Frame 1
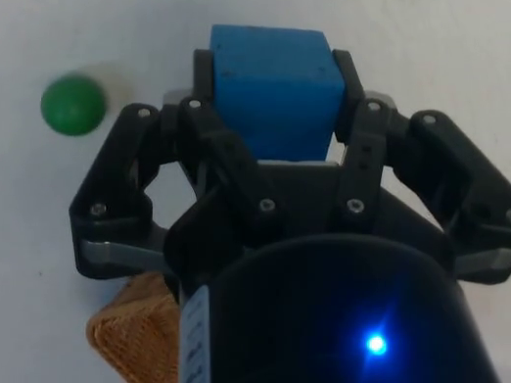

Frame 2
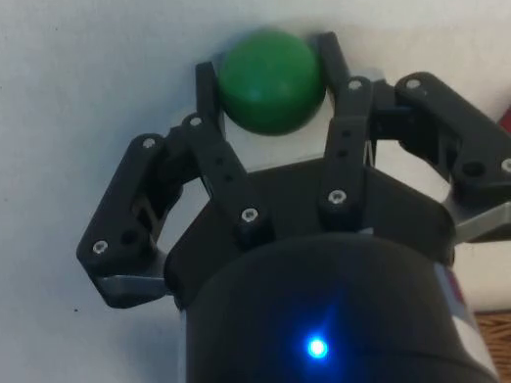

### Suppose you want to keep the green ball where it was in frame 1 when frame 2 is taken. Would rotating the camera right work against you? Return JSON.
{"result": "no"}

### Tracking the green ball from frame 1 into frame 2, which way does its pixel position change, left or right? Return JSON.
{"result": "right"}

